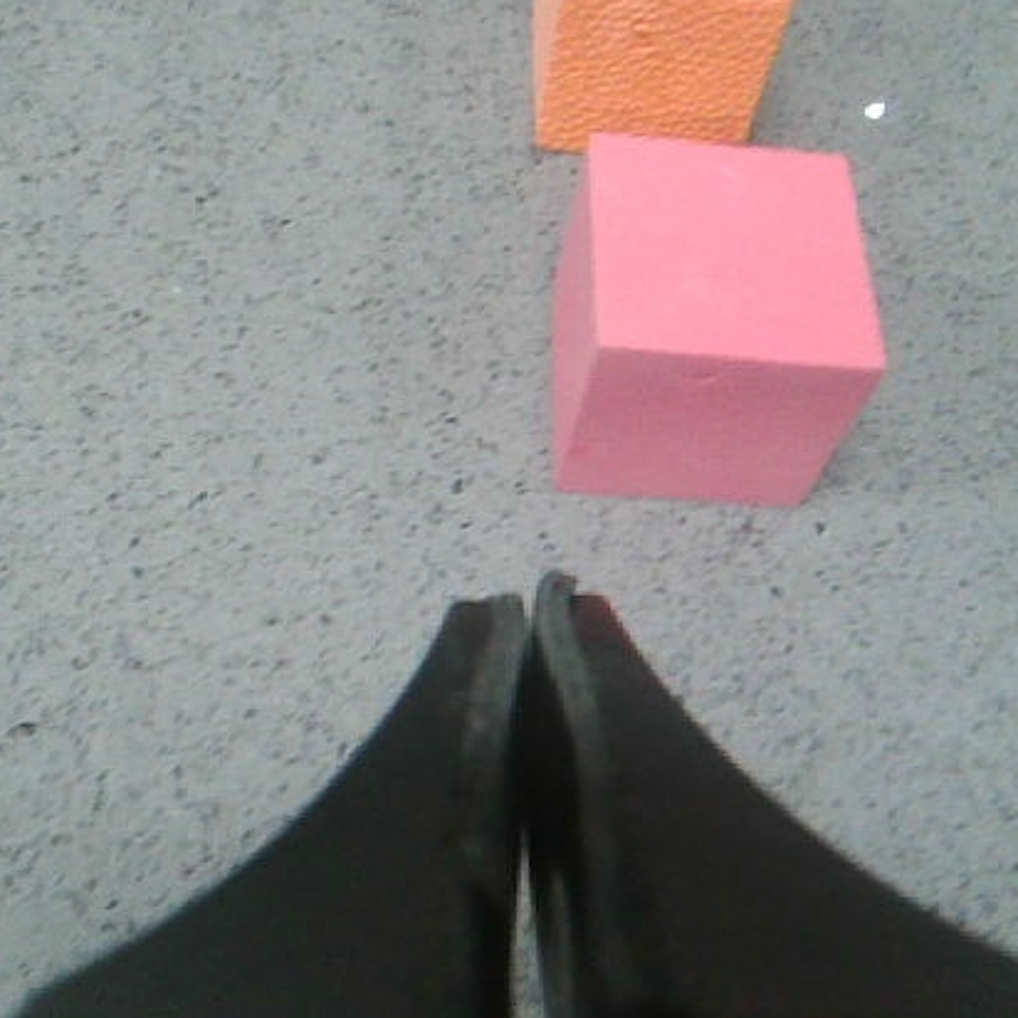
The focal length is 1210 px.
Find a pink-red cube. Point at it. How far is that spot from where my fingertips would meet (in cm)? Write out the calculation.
Where the fingertips would meet: at (521, 749), depth ≈ 11.6 cm
Pink-red cube: at (717, 359), depth ≈ 24.3 cm
Forward = object depth − fingertip depth = 24.3 − 11.6 = 12.7 cm
Right of the fingertips ≈ 3.9 cm
Down from the fingertips ≈ -4.2 cm
Distance = √(forward² + right² + down²) = √(12.7² + 3.9² + (-4.2)²) = 13.9 cm
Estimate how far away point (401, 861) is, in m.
0.069
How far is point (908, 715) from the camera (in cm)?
27.1
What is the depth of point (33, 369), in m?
0.291
